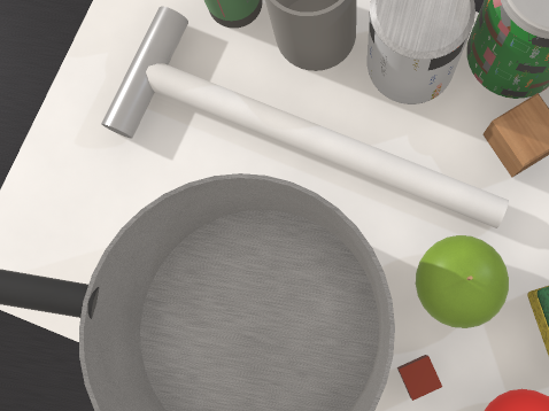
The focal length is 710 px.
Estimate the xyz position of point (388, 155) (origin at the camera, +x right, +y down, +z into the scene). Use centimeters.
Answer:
(9.1, -4.0, 55.5)

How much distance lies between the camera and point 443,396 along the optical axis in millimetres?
542

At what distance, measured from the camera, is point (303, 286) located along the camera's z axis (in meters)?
0.564

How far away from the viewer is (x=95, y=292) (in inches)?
18.54

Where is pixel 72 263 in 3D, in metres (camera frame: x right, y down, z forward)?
(-0.162, 0.047, 0.592)

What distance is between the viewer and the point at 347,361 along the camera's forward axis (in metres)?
0.550

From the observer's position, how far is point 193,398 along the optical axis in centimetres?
55.9

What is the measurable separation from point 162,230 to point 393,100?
0.706 feet

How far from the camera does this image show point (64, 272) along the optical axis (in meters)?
0.591

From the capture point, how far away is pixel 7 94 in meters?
0.625

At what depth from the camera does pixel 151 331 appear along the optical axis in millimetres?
571

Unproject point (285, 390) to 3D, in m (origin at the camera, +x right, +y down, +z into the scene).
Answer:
(0.009, 0.143, 0.552)

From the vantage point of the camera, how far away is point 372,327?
55.2 cm
